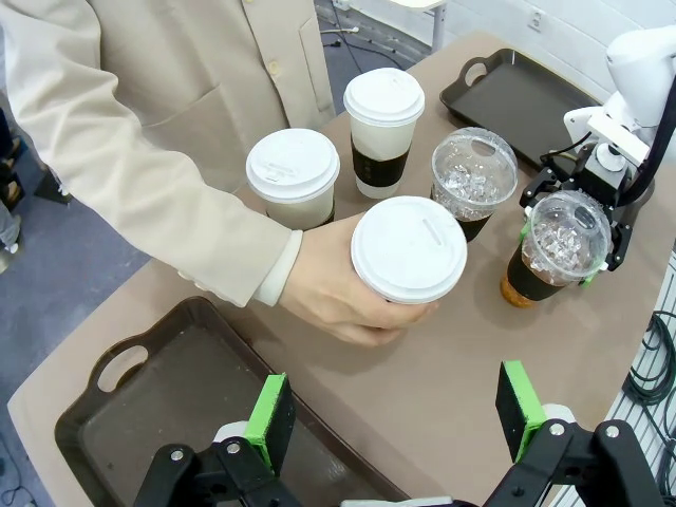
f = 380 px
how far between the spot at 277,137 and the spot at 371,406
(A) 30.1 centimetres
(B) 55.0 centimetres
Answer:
A
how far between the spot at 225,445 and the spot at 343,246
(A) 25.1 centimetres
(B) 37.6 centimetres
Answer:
A
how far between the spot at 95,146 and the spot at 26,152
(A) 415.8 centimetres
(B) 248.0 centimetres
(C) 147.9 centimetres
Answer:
B
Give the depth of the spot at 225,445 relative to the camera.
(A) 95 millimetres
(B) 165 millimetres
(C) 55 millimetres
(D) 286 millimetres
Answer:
A
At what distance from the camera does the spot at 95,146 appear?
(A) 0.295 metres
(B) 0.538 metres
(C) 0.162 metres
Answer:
A
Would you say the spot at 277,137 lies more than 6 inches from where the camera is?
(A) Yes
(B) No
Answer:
A
